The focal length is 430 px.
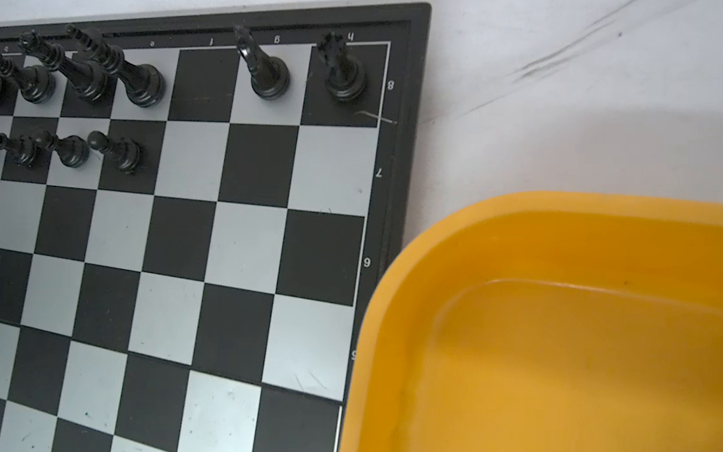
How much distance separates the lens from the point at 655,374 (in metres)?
0.163

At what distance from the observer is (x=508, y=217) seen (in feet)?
0.411

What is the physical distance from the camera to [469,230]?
12.9 cm

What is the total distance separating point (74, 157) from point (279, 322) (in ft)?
0.450

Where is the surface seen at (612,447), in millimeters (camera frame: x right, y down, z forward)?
(92, 77, 161)

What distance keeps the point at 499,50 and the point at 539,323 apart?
112 millimetres

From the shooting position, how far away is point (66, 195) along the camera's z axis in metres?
0.216

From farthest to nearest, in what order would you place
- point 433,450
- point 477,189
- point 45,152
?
point 45,152 > point 477,189 > point 433,450

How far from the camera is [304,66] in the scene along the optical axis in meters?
0.199

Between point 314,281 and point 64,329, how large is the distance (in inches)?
5.32

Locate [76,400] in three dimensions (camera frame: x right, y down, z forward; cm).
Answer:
(-14.0, 8.0, 19.4)

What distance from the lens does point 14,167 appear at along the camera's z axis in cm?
22.8

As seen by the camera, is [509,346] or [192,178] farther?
[192,178]

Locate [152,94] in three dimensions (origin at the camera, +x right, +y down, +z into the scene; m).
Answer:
(-0.104, -0.060, 0.208)

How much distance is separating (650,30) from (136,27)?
238 mm

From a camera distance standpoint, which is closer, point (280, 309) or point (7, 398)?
point (280, 309)

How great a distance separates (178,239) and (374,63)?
0.116 metres

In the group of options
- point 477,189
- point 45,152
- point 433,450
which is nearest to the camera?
point 433,450

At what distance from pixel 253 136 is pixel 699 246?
166mm

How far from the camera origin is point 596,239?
136 mm

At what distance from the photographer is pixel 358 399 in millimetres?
123

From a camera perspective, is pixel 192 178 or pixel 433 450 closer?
pixel 433 450

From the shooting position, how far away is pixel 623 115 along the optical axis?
18.6cm
